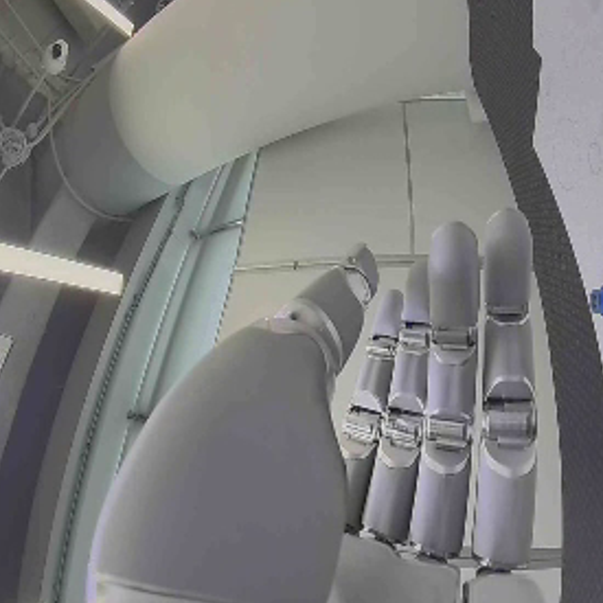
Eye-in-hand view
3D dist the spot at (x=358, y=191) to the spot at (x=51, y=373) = 183 cm
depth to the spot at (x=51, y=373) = 131 cm
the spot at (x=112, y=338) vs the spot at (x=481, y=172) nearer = the spot at (x=481, y=172)
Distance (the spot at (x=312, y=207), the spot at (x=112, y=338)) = 120 cm
